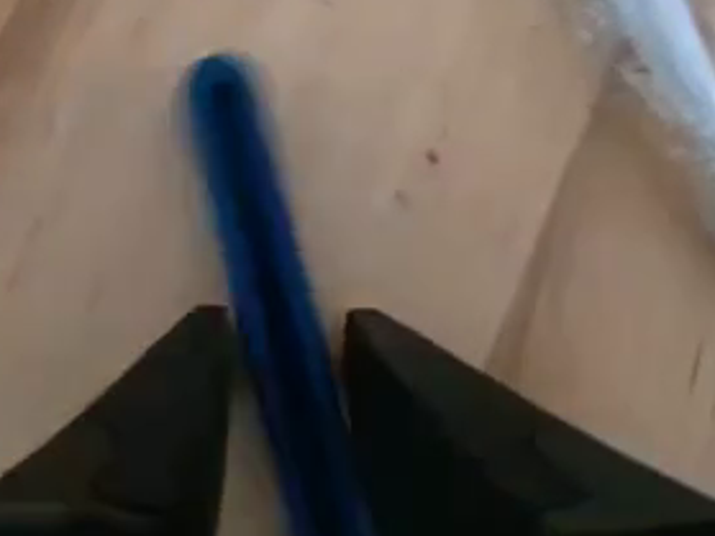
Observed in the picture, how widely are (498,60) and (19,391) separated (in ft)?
0.257

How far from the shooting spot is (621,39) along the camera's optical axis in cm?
12.1

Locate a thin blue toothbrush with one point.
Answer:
(260, 293)

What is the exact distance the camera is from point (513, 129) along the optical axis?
119 millimetres

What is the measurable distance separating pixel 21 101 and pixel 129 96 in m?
0.014

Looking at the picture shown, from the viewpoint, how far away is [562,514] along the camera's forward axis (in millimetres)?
61

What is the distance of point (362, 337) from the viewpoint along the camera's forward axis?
9.8 cm

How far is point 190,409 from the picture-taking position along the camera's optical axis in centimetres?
7.6

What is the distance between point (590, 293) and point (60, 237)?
0.072 metres

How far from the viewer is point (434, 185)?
0.380 ft

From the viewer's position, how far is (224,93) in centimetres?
10.3

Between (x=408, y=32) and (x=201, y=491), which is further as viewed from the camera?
(x=408, y=32)

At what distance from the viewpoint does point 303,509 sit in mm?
102

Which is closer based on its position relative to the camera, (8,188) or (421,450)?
(421,450)

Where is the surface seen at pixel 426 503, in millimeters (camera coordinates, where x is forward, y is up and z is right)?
(80, -21, 6)

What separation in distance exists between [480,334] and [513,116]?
30 mm

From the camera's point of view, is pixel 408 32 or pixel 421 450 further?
pixel 408 32

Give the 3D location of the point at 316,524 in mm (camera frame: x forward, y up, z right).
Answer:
(102, -30, -5)
